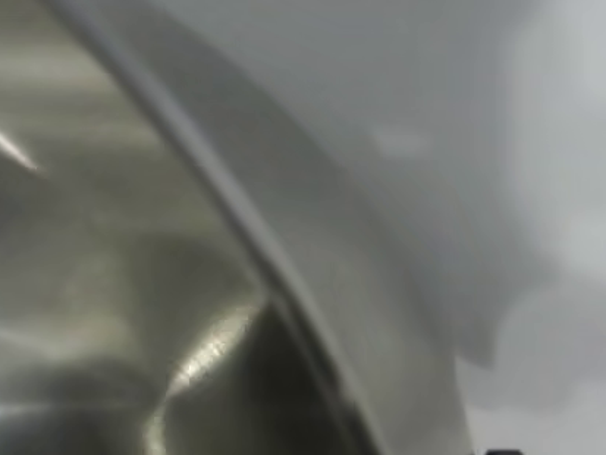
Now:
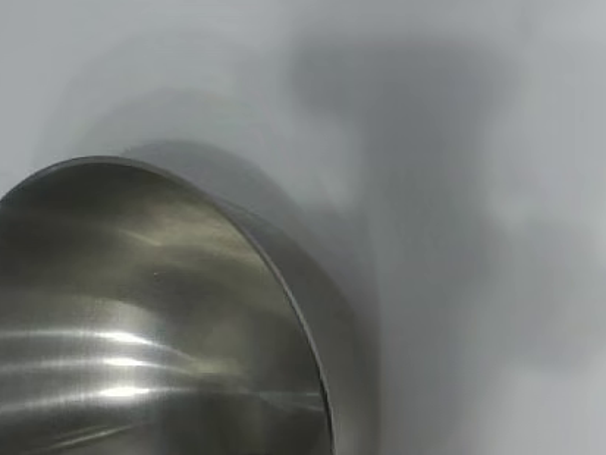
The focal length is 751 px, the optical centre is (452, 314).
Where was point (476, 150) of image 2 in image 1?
out of view
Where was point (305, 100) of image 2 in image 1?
out of view
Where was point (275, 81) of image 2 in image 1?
out of view
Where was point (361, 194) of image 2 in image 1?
out of view
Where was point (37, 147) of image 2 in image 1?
out of view
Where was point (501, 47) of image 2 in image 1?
out of view
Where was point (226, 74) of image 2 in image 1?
out of view
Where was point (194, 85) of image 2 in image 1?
out of view
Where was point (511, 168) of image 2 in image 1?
out of view
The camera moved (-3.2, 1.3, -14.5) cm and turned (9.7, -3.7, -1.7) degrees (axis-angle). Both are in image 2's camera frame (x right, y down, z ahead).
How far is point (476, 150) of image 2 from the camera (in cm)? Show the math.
Same point in image 1: out of view, so can't triangulate
Depth by eye ≈ 26.7 cm
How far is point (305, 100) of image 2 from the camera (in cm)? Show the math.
Same point in image 1: out of view, so can't triangulate
Depth by eye ≈ 28.8 cm
